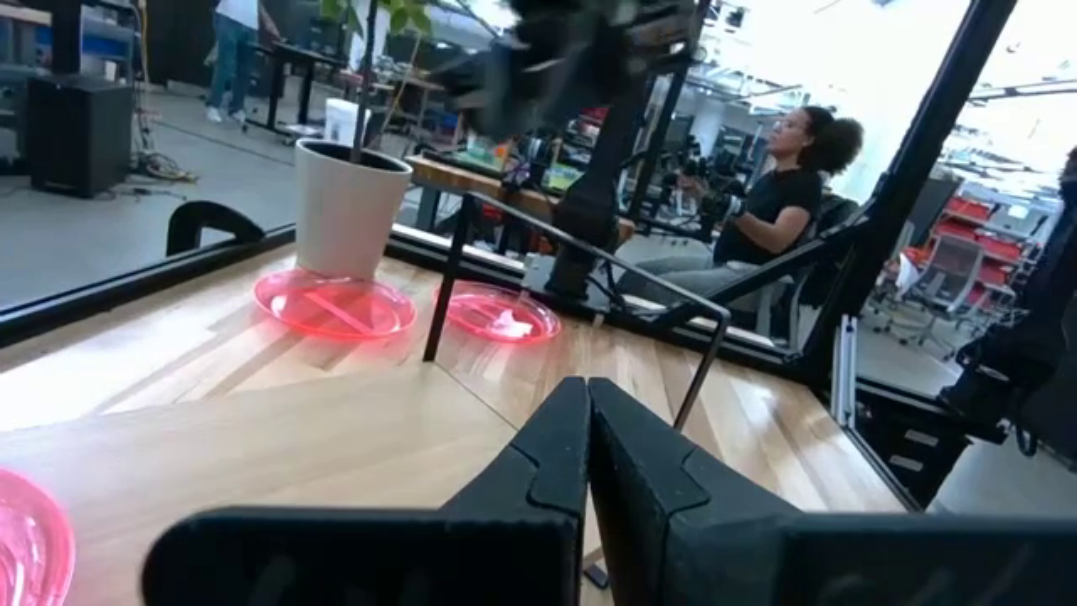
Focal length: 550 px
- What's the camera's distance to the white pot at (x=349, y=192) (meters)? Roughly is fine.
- 0.60 meters
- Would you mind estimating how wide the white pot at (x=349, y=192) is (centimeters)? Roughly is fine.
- 10 centimeters
